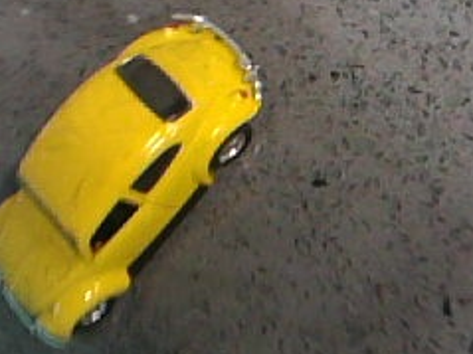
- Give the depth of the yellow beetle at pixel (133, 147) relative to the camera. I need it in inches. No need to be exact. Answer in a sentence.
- The estimated depth of the yellow beetle at pixel (133, 147) from the camera is 11 inches.
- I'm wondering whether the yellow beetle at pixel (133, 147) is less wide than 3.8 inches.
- yep
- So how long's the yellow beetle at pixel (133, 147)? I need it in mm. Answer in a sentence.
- From one end to the other, the yellow beetle at pixel (133, 147) is roughly 109 millimeters.
